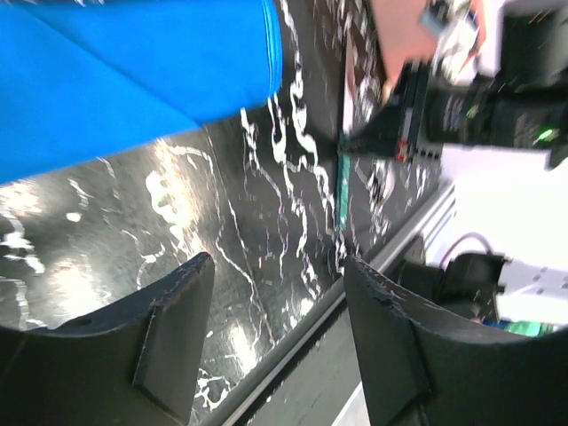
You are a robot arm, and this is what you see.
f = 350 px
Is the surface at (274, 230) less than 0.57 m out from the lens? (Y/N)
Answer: Y
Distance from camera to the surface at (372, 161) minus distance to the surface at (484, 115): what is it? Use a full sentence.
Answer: The distance from the camera to the surface at (372, 161) exceeds that to the surface at (484, 115) by 0.18 m.
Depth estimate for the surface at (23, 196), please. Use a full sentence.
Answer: From the lens, the surface at (23, 196) is about 0.19 m away.
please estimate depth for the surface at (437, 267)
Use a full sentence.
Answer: From where the picture was taken, the surface at (437, 267) is about 0.51 m away.
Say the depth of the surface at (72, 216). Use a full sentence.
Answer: The distance between the camera and the surface at (72, 216) comes out to 0.21 m.
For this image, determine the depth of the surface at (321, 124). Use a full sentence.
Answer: The picture puts the surface at (321, 124) at a depth of 0.38 m.
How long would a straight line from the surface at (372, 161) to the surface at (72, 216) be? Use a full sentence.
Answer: distance from the surface at (372, 161) to the surface at (72, 216) is roughly 0.37 m
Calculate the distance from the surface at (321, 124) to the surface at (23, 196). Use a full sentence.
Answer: The surface at (23, 196) lies at a distance from the surface at (321, 124) of about 0.28 m.
